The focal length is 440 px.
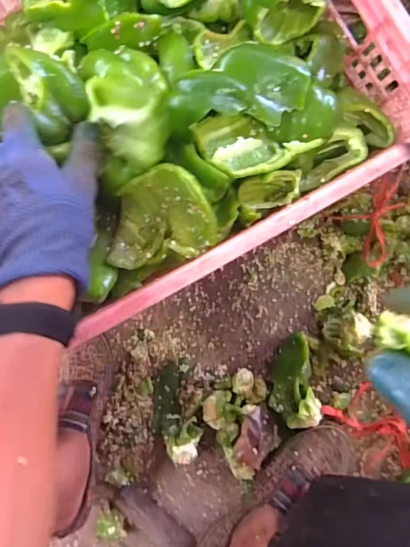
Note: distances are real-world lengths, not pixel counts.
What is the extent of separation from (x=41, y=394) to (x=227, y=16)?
394mm

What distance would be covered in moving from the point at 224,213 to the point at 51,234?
0.178m

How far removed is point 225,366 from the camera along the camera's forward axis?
68.6 cm

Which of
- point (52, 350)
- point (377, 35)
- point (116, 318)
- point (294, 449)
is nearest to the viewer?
point (52, 350)

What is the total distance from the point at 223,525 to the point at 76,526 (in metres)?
0.188

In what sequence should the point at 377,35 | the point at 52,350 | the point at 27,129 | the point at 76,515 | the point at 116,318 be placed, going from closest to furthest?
the point at 52,350
the point at 27,129
the point at 116,318
the point at 377,35
the point at 76,515

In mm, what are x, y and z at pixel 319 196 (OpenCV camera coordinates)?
(104, -72, 405)

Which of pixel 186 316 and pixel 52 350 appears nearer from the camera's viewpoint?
pixel 52 350

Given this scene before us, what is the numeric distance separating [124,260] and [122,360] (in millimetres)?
301

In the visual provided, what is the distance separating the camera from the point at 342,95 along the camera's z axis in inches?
18.42

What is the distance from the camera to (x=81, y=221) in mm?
331

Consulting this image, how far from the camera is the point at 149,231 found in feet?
1.398

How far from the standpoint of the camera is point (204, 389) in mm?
668

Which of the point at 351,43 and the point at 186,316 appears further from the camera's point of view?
the point at 186,316

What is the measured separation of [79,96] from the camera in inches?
14.41

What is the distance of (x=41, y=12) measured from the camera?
39.4cm

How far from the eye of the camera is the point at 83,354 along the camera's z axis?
24.60 inches

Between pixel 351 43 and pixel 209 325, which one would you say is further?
pixel 209 325

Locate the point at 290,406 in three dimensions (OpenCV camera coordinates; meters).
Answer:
(0.120, 0.184, 0.678)

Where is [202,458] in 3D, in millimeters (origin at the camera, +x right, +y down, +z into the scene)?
(-6, 258, 684)

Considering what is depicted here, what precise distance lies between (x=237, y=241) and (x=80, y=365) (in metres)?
0.337

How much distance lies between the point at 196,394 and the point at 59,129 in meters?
0.433

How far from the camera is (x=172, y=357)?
67.8 cm
